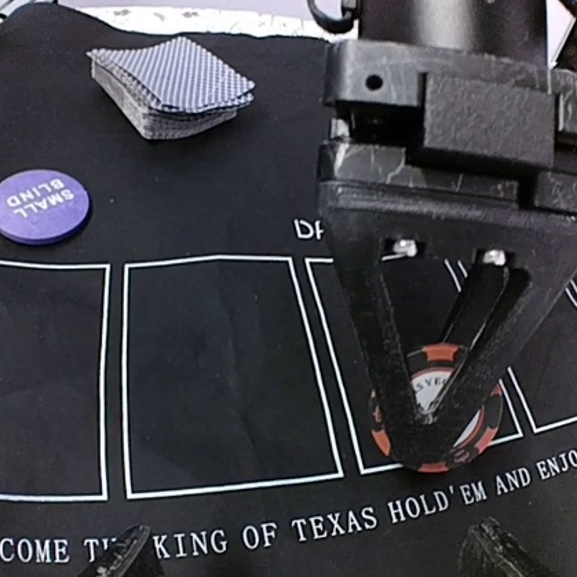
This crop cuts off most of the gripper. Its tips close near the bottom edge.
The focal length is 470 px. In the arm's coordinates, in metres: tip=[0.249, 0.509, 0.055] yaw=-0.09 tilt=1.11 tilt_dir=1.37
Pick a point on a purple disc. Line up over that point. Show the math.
Purple disc: pixel (37, 208)
Going straight down, the gripper lands at: (282, 569)
Gap right in the image ≈ -0.113 m
Gap up in the image ≈ 0.131 m
Image right, in the arm's axes = (cos(yaw), sin(yaw)) = (cos(-0.09), sin(-0.09)) = (0.996, -0.090)
Image up, in the arm's axes = (-sin(yaw), cos(yaw)) = (0.090, 0.996)
Move = gap right * image right + gap up * image up = -0.113 * (0.996, -0.090) + 0.131 * (0.090, 0.996) = (-0.101, 0.141) m
Goal = tip + move = (0.249, 0.509) + (-0.101, 0.141) = (0.148, 0.650) m
Distance to move = sqrt((-0.101)^2 + 0.141^2) = 0.173 m
Already lined up (within 0.02 m)? 0.173 >= 0.02, so no
